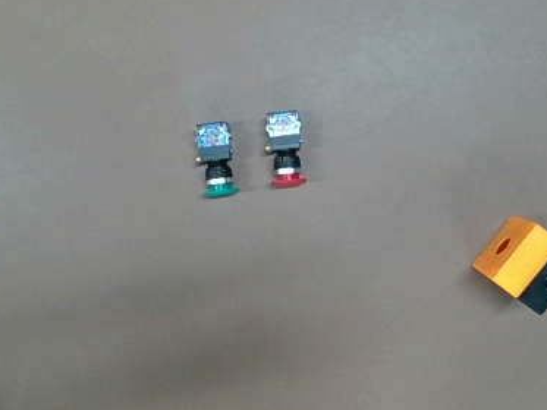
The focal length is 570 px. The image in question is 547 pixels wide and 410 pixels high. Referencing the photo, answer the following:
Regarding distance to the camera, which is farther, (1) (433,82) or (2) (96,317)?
(2) (96,317)

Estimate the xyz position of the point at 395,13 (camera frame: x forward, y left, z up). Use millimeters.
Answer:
(612, -130, 203)

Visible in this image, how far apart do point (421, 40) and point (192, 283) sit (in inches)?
14.53

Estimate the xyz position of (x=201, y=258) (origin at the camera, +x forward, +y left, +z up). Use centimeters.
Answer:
(65.1, 8.2, -6.2)

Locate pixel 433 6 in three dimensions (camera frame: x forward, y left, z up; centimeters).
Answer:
(60.9, -17.0, 21.0)

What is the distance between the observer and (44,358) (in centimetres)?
67.4

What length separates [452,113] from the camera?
0.618 meters

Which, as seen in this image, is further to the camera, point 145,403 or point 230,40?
point 145,403

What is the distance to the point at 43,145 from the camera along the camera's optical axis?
650 mm

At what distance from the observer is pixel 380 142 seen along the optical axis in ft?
2.055

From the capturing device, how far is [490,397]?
64.8 centimetres

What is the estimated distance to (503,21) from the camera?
1.987ft

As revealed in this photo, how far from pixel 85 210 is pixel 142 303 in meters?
0.126

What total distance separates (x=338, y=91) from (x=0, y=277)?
0.444 m

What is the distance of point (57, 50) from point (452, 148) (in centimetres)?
44.6

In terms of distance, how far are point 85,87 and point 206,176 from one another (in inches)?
6.62

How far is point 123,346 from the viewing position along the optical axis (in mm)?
666

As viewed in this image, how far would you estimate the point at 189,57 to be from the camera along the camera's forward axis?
2.067ft

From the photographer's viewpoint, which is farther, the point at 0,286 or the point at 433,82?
the point at 0,286

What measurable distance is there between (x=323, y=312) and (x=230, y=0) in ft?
1.178

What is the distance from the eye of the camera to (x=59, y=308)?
667 mm
